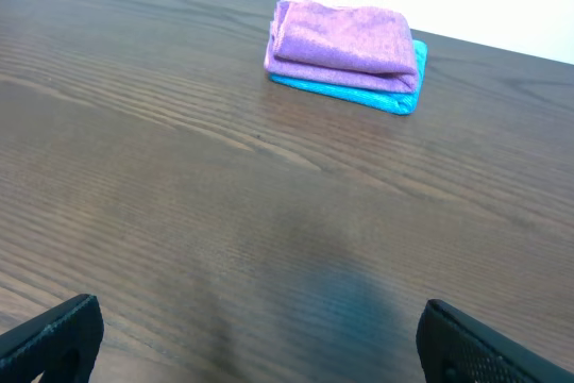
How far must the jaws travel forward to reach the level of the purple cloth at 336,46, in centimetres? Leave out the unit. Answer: 28.9
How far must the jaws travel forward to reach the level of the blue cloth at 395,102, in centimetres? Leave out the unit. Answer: 28.7
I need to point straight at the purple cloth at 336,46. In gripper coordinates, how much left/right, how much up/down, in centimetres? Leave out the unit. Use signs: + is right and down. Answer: [+7.6, -5.3]
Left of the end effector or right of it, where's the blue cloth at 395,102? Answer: right
